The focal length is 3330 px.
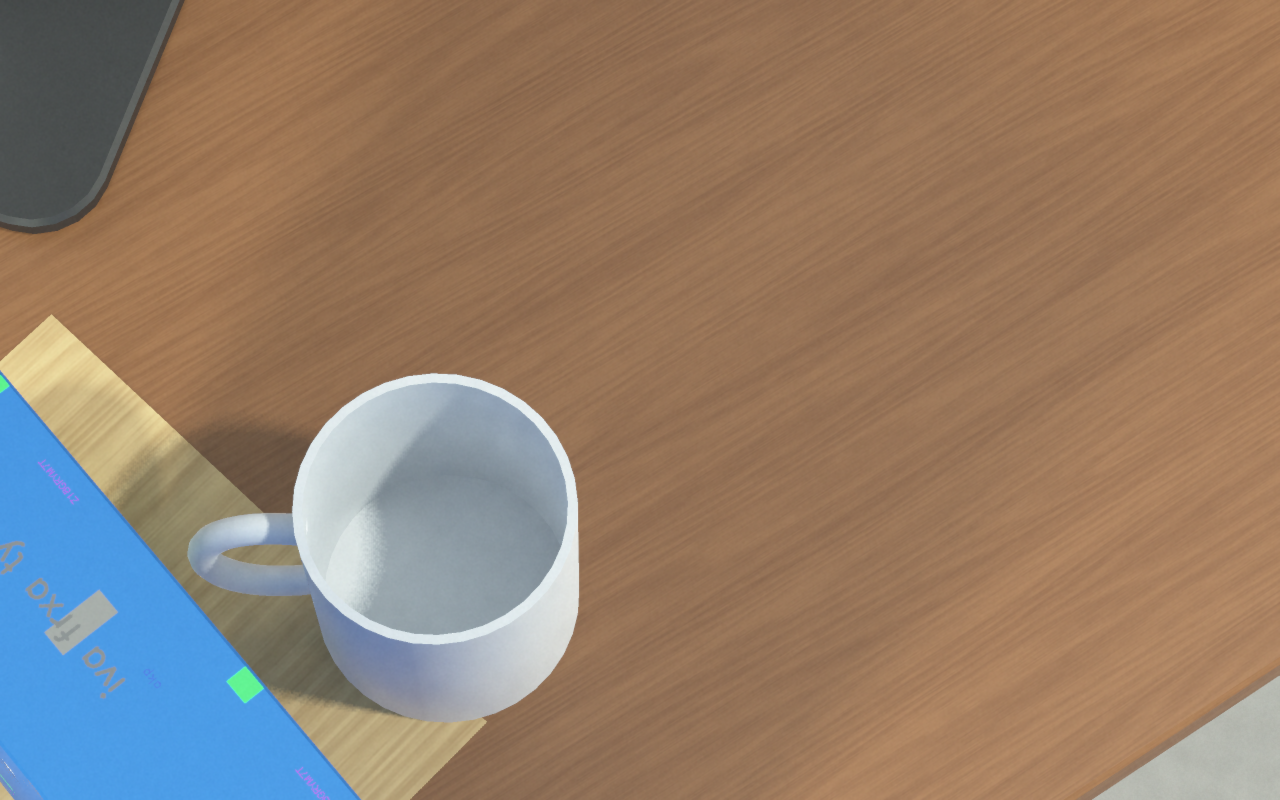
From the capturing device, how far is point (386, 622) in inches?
43.48

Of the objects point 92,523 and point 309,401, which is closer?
point 92,523

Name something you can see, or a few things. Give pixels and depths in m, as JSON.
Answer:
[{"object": "mug", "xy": [425, 546], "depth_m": 1.114}]

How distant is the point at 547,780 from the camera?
1091 millimetres

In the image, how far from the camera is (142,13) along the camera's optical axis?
46.23 inches

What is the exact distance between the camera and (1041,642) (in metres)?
1.110

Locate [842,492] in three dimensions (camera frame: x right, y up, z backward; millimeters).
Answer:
(68, -31, -1127)

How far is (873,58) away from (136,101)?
10.24 inches

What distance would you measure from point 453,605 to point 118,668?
333 millimetres

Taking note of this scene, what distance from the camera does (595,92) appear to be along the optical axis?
117.7 cm

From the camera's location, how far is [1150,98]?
1.179 metres

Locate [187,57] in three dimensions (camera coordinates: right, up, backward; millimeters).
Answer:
(-160, 121, -1180)

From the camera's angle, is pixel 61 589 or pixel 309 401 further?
pixel 309 401

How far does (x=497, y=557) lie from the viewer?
1.113 meters

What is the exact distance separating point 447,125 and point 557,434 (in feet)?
0.399

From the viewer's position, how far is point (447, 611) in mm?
1106

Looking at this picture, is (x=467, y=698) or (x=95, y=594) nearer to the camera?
(x=95, y=594)

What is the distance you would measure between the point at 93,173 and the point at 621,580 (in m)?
0.233
